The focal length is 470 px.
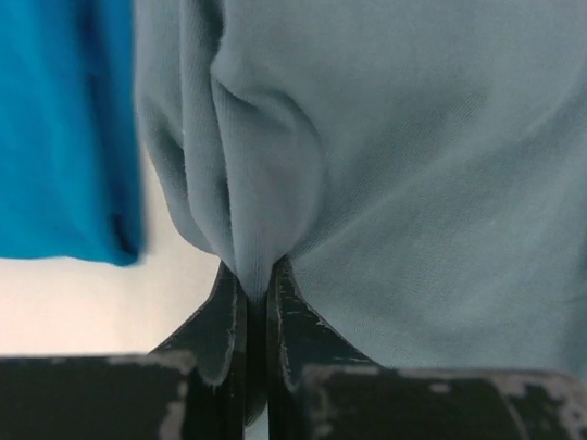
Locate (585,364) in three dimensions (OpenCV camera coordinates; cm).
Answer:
(10.0, 4.9, 16.6)

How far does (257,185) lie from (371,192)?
47mm

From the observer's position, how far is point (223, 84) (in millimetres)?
131

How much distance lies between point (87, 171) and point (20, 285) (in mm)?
95

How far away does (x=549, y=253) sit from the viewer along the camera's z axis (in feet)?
0.52

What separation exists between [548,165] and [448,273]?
0.05 meters

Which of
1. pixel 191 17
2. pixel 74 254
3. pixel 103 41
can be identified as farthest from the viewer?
pixel 74 254

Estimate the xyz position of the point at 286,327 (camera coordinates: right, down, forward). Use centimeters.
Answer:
(-0.2, 2.1, 9.1)

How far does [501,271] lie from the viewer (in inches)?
6.41

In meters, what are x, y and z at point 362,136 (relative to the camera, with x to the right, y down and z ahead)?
(0.021, -0.026, 0.149)

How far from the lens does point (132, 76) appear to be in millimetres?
183

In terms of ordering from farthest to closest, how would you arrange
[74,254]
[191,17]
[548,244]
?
[74,254], [548,244], [191,17]

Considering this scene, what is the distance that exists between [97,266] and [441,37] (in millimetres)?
178

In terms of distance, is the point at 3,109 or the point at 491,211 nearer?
the point at 491,211

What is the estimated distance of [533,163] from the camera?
15.2 cm

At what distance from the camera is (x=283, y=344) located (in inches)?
3.24

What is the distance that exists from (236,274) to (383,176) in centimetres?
6.2

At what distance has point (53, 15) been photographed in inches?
6.86

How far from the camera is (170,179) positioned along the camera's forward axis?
0.16m

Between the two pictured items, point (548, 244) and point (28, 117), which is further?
point (28, 117)

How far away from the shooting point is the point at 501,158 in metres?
0.15

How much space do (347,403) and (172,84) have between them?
13.4 centimetres

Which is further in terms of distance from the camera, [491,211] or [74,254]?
[74,254]
